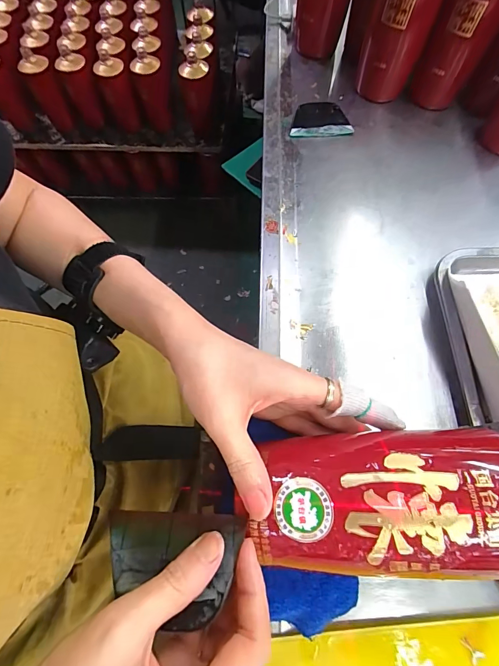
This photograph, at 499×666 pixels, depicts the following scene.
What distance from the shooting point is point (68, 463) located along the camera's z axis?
0.615 feet

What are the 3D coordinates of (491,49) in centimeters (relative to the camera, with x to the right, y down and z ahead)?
(34.0, -39.7, 44.9)

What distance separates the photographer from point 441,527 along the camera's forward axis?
186 millimetres

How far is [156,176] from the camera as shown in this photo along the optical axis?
1.144 meters

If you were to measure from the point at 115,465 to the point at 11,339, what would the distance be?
7.41 inches

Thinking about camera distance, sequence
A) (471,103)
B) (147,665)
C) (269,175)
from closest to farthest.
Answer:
(147,665) < (269,175) < (471,103)

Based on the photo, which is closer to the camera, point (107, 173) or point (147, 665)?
point (147, 665)

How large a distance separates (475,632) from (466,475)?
179 millimetres

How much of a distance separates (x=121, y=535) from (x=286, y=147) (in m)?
0.482

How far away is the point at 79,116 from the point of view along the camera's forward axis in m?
0.978

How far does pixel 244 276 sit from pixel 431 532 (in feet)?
3.577

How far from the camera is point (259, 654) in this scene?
0.573ft

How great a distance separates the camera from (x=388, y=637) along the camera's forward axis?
0.269 m

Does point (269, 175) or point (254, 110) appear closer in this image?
point (269, 175)

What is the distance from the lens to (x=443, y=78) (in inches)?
19.30

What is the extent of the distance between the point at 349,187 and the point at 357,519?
39.5 centimetres

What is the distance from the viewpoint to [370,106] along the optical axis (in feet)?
1.720

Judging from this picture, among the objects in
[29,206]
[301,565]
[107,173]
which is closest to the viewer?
[301,565]

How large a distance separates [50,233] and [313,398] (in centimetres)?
24.5

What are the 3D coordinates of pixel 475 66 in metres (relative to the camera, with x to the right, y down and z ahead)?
(0.331, -0.389, 0.469)

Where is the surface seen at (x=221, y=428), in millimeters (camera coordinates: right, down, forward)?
(-16, 57, 209)

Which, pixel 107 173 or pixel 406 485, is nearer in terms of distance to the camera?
pixel 406 485

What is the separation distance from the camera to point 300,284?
392mm
